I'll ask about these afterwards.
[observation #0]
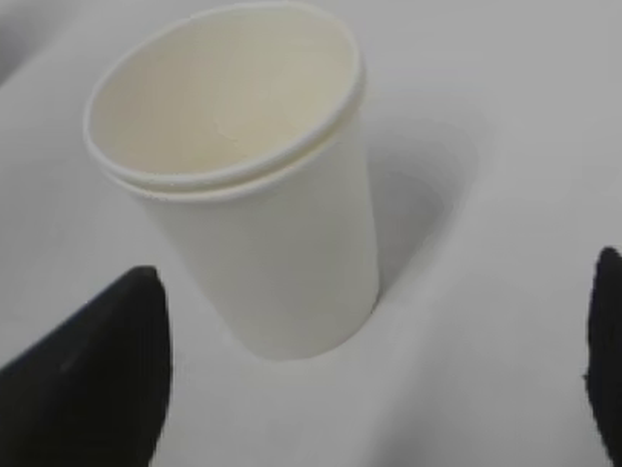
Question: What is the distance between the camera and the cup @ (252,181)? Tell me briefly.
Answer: Close to 17.2 cm.

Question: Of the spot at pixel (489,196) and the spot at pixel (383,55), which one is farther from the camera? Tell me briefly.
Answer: The spot at pixel (383,55), I'd say.

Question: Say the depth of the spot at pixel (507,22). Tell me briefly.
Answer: Approximately 33.2 cm.

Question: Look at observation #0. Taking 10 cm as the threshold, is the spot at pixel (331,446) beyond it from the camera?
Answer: Yep.

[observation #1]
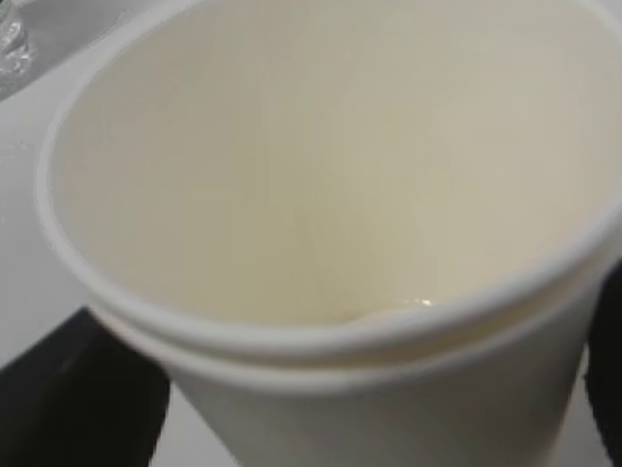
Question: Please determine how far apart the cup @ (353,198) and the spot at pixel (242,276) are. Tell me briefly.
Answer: About 2.5 cm, straight-line.

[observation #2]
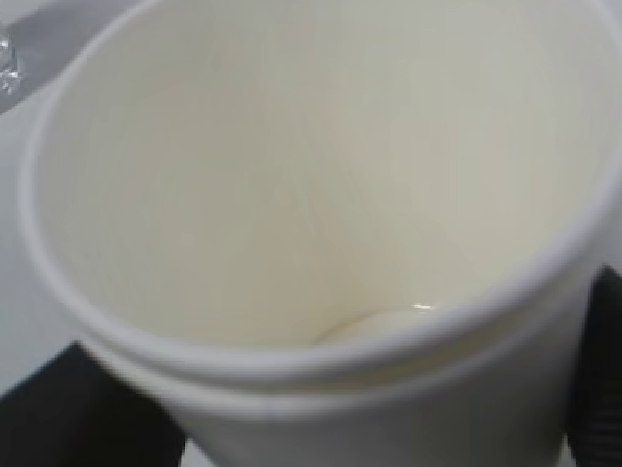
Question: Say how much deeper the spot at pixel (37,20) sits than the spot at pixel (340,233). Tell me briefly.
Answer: Roughly 18.3 cm farther from the camera.

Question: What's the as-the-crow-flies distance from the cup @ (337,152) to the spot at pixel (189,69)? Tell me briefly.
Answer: Best guess: 3.1 cm.

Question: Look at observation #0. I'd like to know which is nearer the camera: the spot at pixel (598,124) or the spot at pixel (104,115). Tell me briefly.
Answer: I'd say the spot at pixel (104,115).

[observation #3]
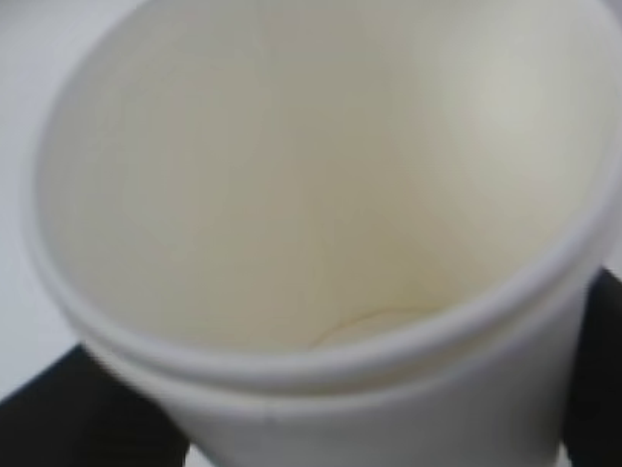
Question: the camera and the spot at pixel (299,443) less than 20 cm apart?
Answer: Yep.

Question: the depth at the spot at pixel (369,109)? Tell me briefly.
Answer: 11.9 cm, roughly.

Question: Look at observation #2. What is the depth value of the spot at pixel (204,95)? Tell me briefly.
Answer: I'd say 10.7 cm.

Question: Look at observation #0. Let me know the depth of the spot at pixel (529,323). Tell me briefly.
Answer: Depth: 22.3 cm.

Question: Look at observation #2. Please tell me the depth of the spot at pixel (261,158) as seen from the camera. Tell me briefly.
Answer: That's 12.0 cm.

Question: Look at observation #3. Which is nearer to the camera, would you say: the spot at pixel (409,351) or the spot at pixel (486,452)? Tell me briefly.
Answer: Pretty sure it's the spot at pixel (409,351).

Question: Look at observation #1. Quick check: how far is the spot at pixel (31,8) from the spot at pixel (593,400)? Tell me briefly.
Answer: I'd say 28.9 cm.

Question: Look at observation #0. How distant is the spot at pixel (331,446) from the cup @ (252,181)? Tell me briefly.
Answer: Looks like 8.3 cm.

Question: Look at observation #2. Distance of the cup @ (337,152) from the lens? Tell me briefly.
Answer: The camera is 12.5 cm from the cup @ (337,152).

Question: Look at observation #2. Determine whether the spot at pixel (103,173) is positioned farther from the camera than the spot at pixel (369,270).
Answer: Nope.

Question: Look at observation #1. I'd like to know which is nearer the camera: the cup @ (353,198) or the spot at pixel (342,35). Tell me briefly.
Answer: The spot at pixel (342,35) is nearer.

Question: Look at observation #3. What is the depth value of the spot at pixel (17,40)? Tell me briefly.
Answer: Around 40.1 cm.

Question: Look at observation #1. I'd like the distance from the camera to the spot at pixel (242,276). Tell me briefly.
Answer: Roughly 13.3 cm from the viewpoint.

